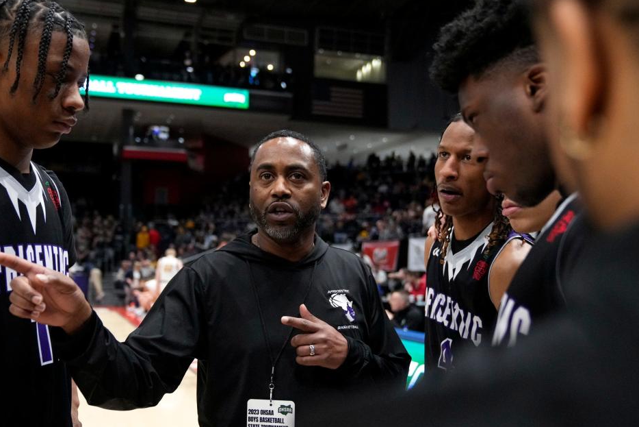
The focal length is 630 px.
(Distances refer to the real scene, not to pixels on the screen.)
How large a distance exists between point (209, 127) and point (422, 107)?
7.81 m

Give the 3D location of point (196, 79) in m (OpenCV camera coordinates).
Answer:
(-3.75, -4.04, 19.14)

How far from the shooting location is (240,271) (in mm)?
2255

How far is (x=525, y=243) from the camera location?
2091 mm

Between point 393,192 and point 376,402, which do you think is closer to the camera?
point 376,402

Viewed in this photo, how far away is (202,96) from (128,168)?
10.7 feet

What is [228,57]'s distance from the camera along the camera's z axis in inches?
891

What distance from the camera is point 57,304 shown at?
148 centimetres

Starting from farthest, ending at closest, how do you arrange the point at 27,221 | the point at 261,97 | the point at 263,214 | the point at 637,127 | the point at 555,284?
the point at 261,97
the point at 263,214
the point at 27,221
the point at 555,284
the point at 637,127

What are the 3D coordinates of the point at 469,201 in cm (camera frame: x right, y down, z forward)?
(56, -4, 238)

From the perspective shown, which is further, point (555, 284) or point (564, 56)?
point (555, 284)

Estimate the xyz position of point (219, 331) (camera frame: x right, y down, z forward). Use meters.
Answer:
(-0.34, 0.40, 2.13)

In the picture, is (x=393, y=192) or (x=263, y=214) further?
(x=393, y=192)

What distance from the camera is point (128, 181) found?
19.7m

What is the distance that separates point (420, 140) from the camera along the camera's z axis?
24.5 meters

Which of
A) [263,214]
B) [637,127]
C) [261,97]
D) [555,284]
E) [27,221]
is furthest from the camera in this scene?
[261,97]

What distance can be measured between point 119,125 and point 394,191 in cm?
1021

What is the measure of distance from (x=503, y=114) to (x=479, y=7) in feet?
0.90

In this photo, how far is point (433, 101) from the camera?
908 inches

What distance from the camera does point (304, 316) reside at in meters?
1.99

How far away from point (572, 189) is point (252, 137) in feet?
79.5

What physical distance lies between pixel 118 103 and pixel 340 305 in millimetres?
17842

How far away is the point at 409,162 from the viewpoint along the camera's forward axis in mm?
21449
